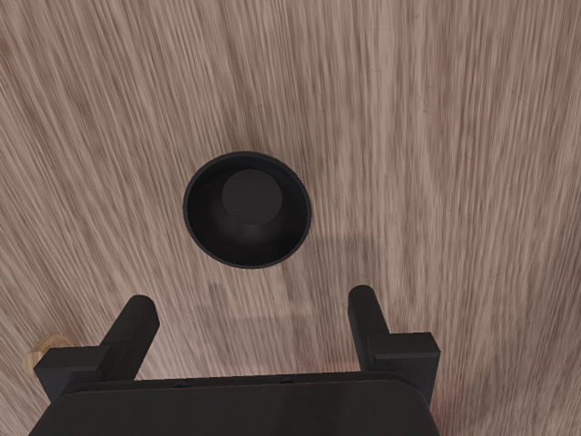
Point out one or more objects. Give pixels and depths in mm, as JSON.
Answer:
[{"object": "bowl", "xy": [247, 210], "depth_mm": 270}]

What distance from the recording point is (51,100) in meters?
0.238

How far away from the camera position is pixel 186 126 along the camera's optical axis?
246 mm

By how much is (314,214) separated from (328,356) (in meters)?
0.162

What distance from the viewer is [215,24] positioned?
21.8 centimetres

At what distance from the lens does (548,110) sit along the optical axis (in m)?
0.241

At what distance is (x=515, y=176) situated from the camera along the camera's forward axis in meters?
0.262

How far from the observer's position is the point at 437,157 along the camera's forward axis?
256mm

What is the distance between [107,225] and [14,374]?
0.743ft

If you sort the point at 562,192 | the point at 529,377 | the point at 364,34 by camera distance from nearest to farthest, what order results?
the point at 364,34 < the point at 562,192 < the point at 529,377

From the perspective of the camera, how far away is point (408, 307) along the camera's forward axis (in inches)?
12.51

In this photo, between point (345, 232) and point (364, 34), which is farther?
point (345, 232)

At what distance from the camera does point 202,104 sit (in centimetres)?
23.9

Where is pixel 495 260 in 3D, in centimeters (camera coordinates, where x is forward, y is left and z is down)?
(29.5, -18.1, 3.7)

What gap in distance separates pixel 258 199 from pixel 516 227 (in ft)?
0.713

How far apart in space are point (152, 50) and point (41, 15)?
2.79 inches

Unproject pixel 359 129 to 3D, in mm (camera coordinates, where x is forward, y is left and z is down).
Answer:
(247, -51, -65)
